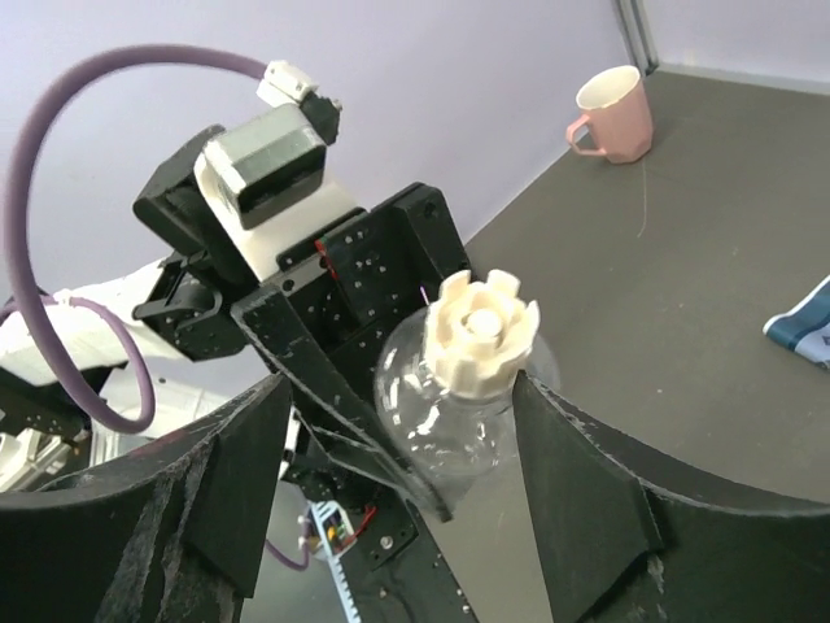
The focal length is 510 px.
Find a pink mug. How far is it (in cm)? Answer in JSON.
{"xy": [612, 100], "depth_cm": 64.8}
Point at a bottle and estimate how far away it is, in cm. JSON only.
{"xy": [450, 362], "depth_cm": 15.0}
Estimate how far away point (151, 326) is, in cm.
34.8
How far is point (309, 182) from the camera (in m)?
0.21
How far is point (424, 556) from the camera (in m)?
0.55
